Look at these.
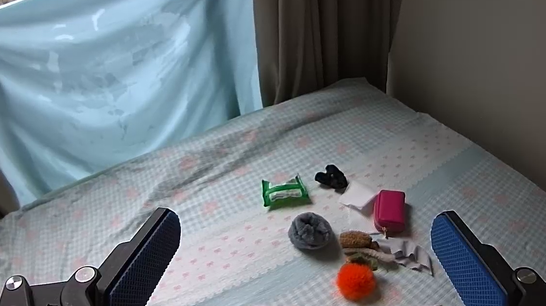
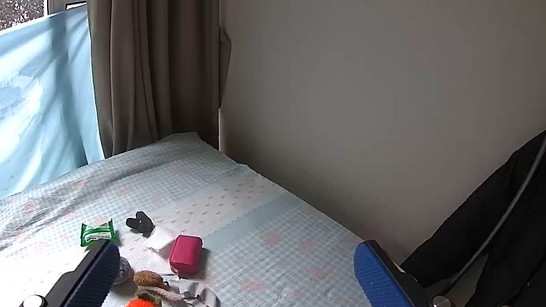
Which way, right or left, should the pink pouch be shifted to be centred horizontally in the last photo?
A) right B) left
A
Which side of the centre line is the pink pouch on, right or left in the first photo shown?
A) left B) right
B
